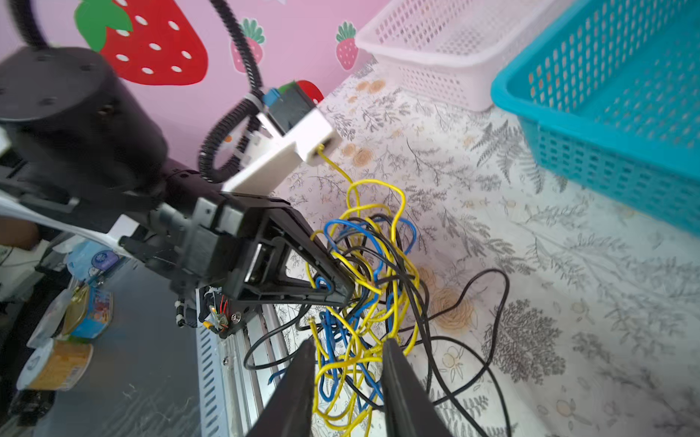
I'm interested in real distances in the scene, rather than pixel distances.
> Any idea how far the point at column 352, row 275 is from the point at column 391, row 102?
369 mm.
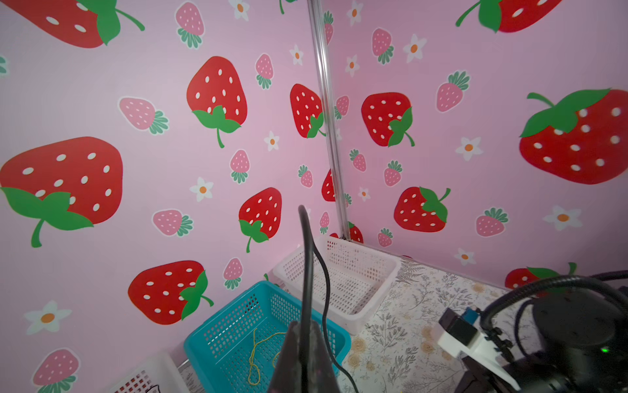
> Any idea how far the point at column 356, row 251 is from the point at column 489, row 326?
493 mm.
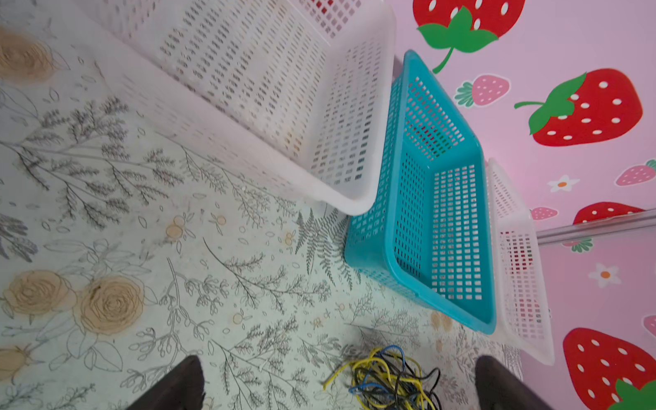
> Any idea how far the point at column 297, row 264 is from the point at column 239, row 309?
79 mm.
